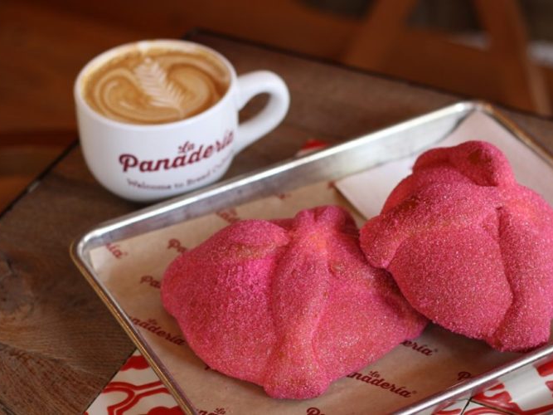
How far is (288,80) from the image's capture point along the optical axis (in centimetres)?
85

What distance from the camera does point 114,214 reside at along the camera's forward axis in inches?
27.9

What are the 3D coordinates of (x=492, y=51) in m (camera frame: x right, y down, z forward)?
(0.34, -0.25, 1.37)

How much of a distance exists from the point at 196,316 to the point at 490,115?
1.12ft

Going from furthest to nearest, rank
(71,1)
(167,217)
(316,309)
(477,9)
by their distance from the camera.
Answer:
(71,1) → (477,9) → (167,217) → (316,309)

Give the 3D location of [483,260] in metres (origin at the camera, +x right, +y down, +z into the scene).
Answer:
(0.13, 0.03, 0.52)

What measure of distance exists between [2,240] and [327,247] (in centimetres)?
29

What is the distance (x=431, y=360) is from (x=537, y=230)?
0.35 ft

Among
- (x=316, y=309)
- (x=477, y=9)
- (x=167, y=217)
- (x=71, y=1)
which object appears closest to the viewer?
(x=316, y=309)

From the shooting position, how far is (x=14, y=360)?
583 millimetres

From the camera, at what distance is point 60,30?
168 centimetres

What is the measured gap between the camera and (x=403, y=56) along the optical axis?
1.59 metres

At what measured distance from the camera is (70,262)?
2.18 feet

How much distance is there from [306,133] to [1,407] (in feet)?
1.22

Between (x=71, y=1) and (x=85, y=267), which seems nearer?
(x=85, y=267)

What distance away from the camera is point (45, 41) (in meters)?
1.62

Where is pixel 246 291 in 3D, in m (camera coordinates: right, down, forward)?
(-0.02, 0.05, 0.53)

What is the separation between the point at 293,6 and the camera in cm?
169

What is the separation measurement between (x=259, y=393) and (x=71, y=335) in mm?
152

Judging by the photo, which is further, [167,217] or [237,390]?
[167,217]

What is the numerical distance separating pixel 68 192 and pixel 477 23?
1102 millimetres

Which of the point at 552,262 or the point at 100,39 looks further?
the point at 100,39

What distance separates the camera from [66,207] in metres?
0.72
